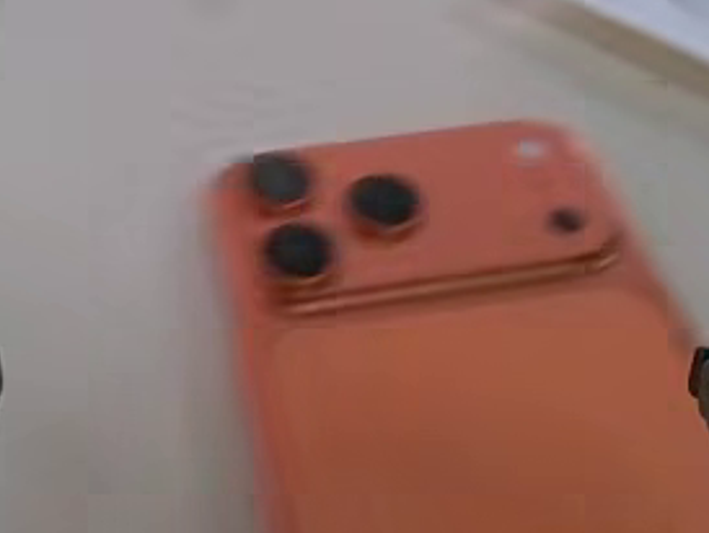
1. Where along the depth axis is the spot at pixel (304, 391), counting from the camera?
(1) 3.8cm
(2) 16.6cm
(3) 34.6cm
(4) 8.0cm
2
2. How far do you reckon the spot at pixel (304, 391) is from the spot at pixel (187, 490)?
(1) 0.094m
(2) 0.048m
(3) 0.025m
3
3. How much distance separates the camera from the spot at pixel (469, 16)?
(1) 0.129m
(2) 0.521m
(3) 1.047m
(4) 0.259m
4
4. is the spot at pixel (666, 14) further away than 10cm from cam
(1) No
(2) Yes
2
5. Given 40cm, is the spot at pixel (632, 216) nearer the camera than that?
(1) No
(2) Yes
2
